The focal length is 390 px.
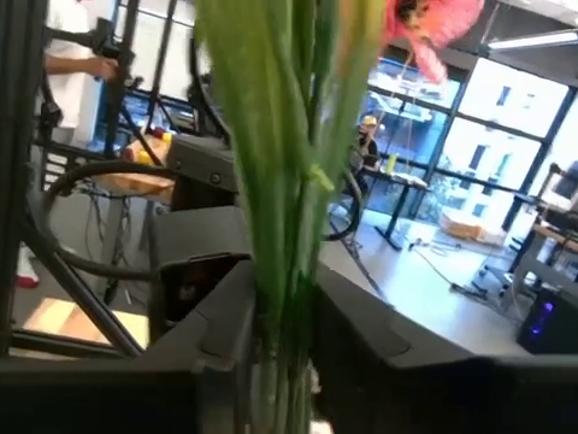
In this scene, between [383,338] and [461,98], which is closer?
[383,338]

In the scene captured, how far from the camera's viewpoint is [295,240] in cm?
8.7

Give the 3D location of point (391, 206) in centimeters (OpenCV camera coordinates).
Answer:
(124.4, -12.8, 492.1)

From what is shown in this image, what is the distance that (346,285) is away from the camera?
0.293ft

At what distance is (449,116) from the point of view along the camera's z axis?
474.3 centimetres

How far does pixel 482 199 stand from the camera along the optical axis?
501.3cm

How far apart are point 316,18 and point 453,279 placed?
4447mm

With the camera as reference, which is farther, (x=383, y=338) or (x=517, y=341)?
(x=517, y=341)

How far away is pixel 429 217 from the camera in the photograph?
5.00m

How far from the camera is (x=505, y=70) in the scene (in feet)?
15.44

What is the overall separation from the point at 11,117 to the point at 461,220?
524.6 centimetres

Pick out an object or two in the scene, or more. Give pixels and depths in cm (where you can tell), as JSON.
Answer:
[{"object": "pink blooms", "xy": [434, 24]}, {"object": "bundled stems", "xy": [283, 181], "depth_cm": 8.2}]

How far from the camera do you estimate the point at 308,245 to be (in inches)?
3.46

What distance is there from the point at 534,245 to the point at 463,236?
1.25 meters

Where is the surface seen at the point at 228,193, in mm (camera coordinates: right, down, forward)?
(-36, -14, 225)

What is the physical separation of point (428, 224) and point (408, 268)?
3.568ft

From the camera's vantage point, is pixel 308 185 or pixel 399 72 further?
pixel 399 72

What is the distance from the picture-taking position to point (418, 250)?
4.80 metres
